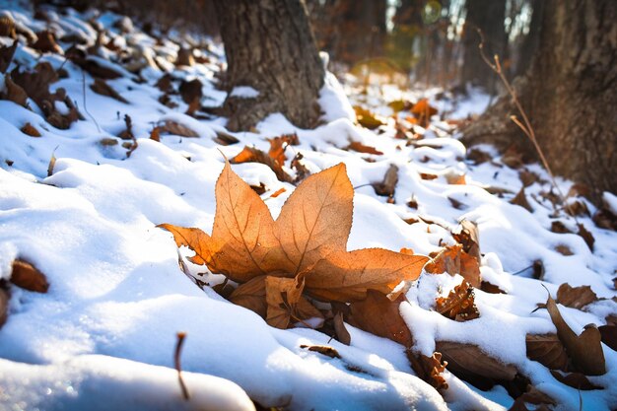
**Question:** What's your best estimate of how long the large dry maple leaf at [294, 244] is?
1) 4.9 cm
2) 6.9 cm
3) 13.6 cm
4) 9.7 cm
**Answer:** 3

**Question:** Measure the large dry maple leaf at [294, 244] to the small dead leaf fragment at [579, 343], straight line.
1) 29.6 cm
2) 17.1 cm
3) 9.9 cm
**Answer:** 2

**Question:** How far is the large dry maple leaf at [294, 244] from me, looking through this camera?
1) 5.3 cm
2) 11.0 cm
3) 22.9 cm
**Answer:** 3

